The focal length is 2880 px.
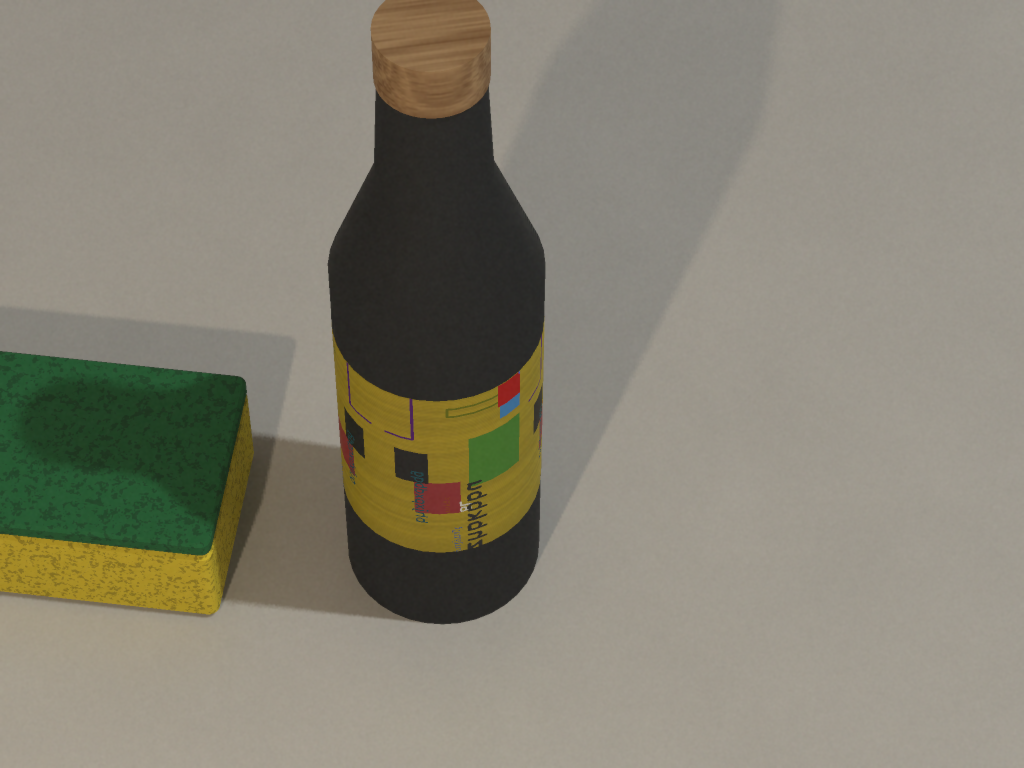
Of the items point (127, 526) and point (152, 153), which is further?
point (152, 153)

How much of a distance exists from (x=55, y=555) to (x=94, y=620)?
0.028 m

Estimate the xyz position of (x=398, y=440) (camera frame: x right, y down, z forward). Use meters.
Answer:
(-0.032, 0.016, 0.811)

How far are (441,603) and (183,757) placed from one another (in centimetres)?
9.0

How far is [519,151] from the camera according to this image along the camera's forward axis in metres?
1.001

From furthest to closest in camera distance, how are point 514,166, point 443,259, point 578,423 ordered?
point 514,166
point 578,423
point 443,259

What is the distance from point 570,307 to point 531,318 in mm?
173

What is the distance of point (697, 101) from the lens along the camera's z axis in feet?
3.333

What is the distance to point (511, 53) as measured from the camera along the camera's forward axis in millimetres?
1029

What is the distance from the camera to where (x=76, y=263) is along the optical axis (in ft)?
3.183

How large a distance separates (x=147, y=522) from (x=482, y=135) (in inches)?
7.44

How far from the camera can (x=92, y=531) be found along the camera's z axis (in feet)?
2.812

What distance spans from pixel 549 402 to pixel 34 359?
16.6 centimetres

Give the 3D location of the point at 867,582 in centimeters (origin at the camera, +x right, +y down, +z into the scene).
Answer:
(11.1, 6.2, 89.5)

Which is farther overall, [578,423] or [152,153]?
[152,153]

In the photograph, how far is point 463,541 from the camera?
850 mm

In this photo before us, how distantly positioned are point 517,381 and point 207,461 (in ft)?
0.393

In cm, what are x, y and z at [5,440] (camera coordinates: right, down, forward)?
(-15.4, 1.7, 87.7)

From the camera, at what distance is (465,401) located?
79.5cm

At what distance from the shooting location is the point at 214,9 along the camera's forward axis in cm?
104.2

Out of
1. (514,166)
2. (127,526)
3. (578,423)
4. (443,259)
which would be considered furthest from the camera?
(514,166)

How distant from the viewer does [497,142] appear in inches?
39.52

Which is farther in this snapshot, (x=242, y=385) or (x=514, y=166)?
(x=514, y=166)
